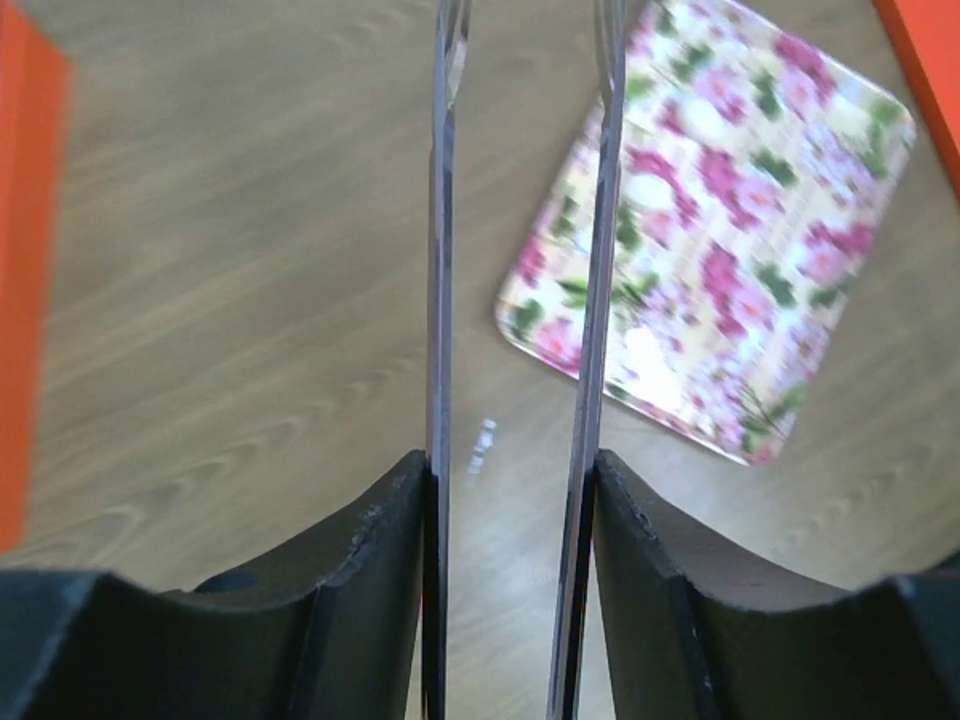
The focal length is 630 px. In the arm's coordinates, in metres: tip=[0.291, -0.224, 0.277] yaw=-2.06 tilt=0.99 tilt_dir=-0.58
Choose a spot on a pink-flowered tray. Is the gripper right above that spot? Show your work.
Pink-flowered tray: at (765, 152)
Spot straight below the gripper: (462, 458)
Gap right in the image ≈ 0.218 m
Gap up in the image ≈ 0.218 m
Image right, in the arm's axes = (cos(yaw), sin(yaw)) = (cos(-2.06), sin(-2.06)) = (-0.470, -0.883)
Image up, in the arm's axes = (-sin(yaw), cos(yaw)) = (0.883, -0.470)
Move = gap right × image right + gap up × image up = 0.218 × (-0.470, -0.883) + 0.218 × (0.883, -0.470) = (0.090, -0.295) m
Target = tip + move = (0.291, -0.224) + (0.090, -0.295) = (0.381, -0.519) m
Distance to move = √(0.090² + (-0.295)²) = 0.308 m
Lined up (within 0.02 m)? 0.308 ≥ 0.02, so no
